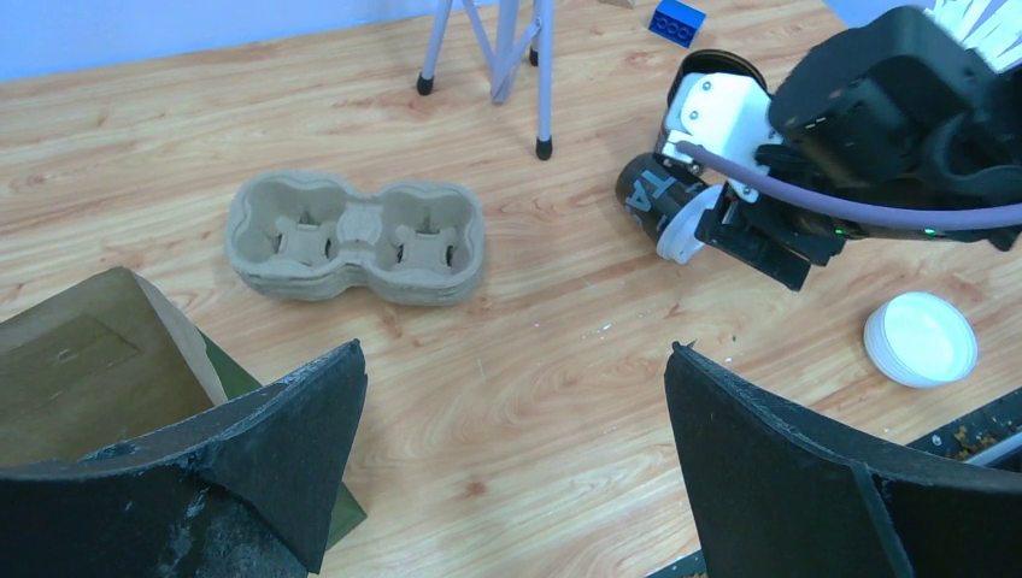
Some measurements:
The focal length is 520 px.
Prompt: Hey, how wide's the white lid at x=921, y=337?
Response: 10.0 cm

